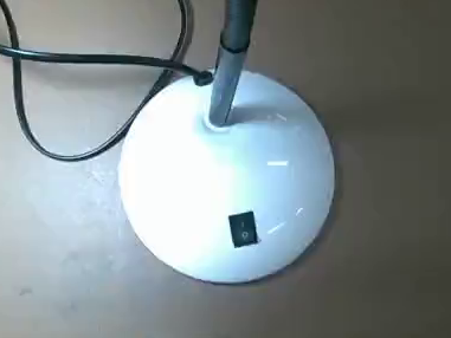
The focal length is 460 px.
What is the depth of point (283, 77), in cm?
30.9
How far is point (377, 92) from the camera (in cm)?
31.1
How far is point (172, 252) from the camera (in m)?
0.294
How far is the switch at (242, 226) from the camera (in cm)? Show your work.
Real span ≈ 2.0 cm
Opposite edges: (240, 213), (245, 245)
Span in the image = √((245 - 240)² + (245 - 213)²) = 32 px
Distance from the camera = focal length × real span / span in the image = 460 × 2.0 / 32 = 28.8 cm
